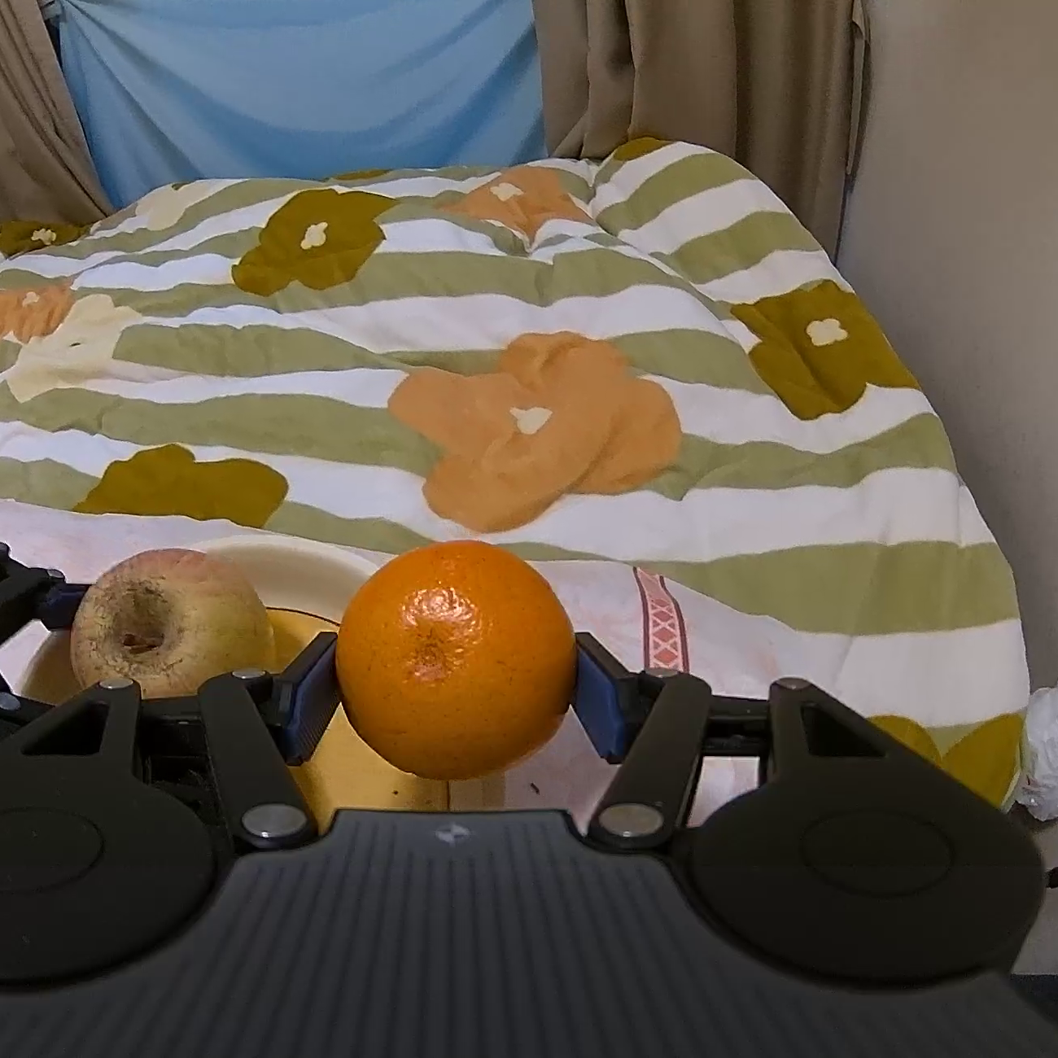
width of the orange? Answer in a sentence.

It measures about 50 mm.

Can you estimate how far the apple seen at column 169, row 623 is from the orange seen at column 454, row 657? Tell me briefly.

Around 111 mm, point to point.

Checking: how far is the orange from my camera right now? Tell me briefly.

Around 113 mm.

Which is the far one, the apple or the cream bowl? Tell me briefly.

Farther: the cream bowl

